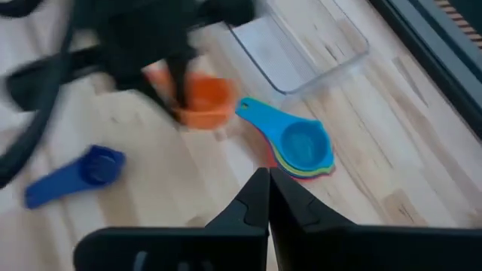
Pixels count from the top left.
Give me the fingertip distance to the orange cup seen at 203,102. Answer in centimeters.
It's 14.8cm.
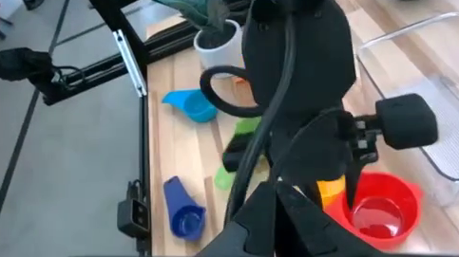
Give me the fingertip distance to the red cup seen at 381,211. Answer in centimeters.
It's 33.4cm.
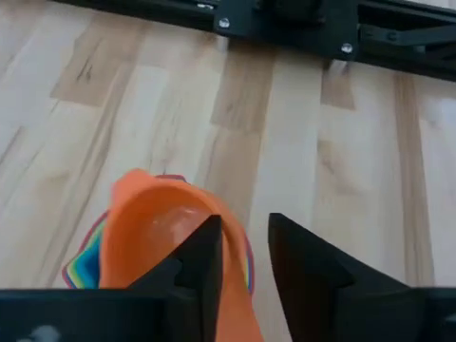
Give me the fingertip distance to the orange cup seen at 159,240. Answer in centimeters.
It's 5.5cm.
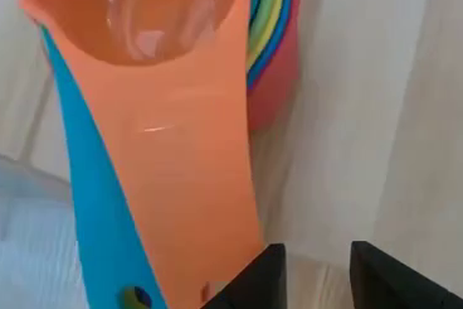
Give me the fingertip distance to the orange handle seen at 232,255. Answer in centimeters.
It's 2.3cm.
